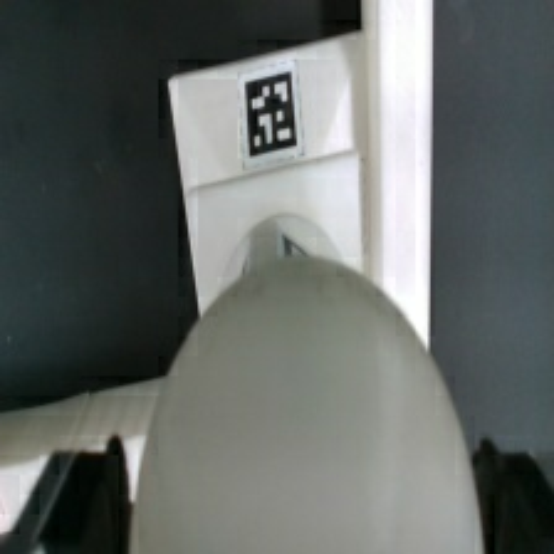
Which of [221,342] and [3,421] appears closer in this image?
[221,342]

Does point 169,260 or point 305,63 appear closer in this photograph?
point 305,63

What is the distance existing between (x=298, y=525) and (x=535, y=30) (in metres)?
0.184

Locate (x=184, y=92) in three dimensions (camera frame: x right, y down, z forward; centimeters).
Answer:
(-4.2, -4.4, 16.9)

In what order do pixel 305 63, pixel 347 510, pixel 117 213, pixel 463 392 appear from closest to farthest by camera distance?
pixel 347 510, pixel 305 63, pixel 117 213, pixel 463 392

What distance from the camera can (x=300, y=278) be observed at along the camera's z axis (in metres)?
0.072

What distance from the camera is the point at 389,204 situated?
0.538 ft

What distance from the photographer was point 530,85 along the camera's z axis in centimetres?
18.4

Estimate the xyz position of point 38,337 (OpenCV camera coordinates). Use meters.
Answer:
(-0.125, 0.019, 0.202)

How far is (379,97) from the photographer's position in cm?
15.6

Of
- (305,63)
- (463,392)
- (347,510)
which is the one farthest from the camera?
(463,392)

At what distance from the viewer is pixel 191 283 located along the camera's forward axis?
0.199 meters

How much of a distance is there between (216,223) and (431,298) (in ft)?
0.418

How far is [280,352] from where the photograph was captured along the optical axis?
6.7cm

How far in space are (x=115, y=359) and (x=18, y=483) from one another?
0.052m

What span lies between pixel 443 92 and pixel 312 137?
6.7cm

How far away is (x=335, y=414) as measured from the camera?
6.5cm

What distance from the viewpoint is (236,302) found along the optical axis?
70 millimetres

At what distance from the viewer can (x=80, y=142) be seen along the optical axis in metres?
0.183

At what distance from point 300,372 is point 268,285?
11 millimetres

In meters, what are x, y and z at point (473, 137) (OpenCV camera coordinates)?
(0.093, -0.037, 0.188)

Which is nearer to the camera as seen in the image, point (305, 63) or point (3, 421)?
point (305, 63)

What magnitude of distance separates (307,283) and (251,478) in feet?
0.073
